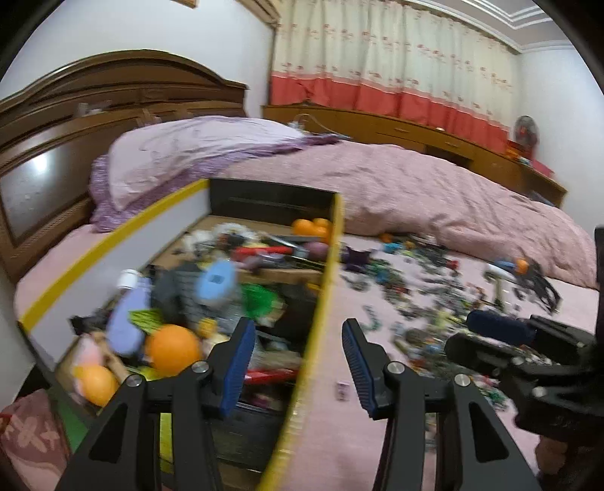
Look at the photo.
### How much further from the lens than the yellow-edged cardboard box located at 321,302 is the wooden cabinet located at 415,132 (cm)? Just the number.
161.1

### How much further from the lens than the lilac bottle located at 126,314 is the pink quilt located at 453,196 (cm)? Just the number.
33.7

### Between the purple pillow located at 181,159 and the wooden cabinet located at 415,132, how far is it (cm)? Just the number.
220.7

